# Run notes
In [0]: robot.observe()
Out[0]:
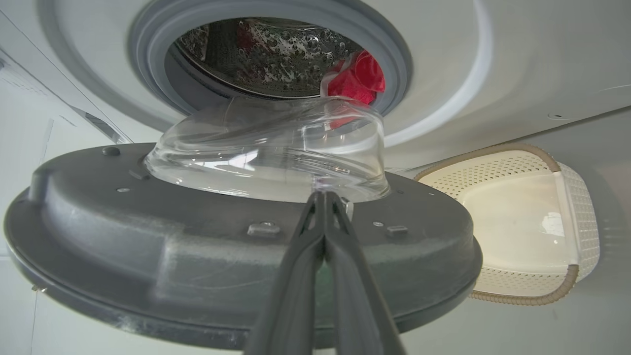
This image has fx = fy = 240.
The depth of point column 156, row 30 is 20.0 cm.
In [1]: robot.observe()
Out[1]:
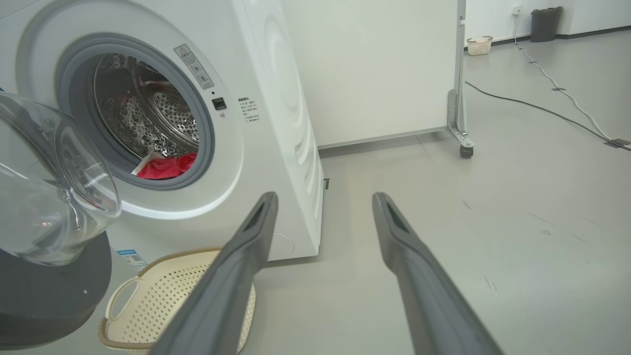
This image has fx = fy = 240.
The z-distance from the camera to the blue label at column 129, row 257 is 68.0 cm.
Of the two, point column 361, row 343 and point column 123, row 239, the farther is point column 123, row 239.
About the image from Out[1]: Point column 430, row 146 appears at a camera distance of 100.6 cm.
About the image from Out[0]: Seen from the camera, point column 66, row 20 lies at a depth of 19.6 cm.
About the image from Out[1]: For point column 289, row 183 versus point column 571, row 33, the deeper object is point column 571, row 33.
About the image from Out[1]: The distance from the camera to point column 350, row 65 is 89.2 cm.
